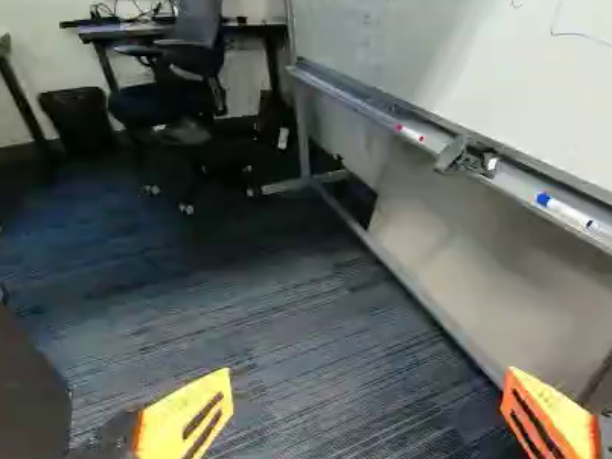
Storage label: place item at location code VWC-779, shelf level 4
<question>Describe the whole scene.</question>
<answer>This looks like an office with a dark striped carpet and a whiteboard on a stand along the right side. Markers rest on the whiteboard's tray, and a dark office chair stands by a desk at the back with a dark bin nearby. Two orange and yellow gripper fingers show at the bottom of the view.</answer>
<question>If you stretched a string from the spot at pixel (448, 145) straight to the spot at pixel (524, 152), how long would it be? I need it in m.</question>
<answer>approximately 0.23 m</answer>
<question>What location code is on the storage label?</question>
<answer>VWC-779</answer>
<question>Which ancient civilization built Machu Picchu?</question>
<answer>The Inca civilization built Machu Picchu.</answer>
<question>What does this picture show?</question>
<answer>It shows an office floor with a whiteboard on a stand, a desk and a dark chair, seen past a gripper's orange and yellow fingers.</answer>
